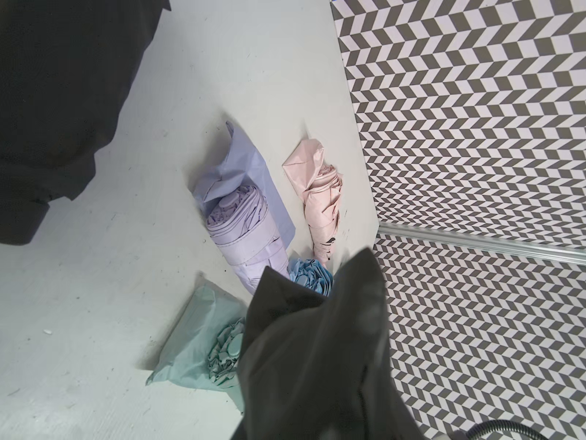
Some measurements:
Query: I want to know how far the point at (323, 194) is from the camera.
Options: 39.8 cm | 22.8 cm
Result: 39.8 cm
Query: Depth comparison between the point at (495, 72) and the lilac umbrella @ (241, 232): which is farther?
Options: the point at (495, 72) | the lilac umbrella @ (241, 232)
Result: the point at (495, 72)
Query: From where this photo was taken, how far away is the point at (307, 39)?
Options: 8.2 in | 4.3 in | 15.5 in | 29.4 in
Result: 15.5 in
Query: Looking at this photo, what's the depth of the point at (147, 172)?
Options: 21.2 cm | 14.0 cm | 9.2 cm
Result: 21.2 cm
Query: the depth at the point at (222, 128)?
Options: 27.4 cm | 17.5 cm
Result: 27.4 cm
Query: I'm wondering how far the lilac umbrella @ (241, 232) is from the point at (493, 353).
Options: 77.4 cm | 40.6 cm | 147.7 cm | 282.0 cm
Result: 77.4 cm
